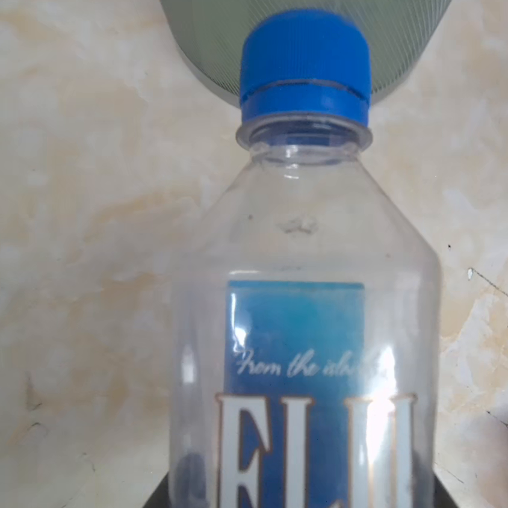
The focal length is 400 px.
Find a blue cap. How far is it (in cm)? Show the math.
Location: (306, 69)
Edges: (241, 64), (370, 69)
Apparent size = sqrt((370 - 241)^2 + (69 - 64)^2) = 129 px
Actual size ≈ 2.8 cm
Depth = focal length * actual size / apparent size = 400 * 2.8 / 129 = 8.7 cm
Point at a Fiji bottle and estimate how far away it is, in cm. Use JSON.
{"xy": [306, 418], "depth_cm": 6.1}
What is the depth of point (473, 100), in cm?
31.1
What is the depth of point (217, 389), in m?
0.065
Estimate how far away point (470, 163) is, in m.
0.296
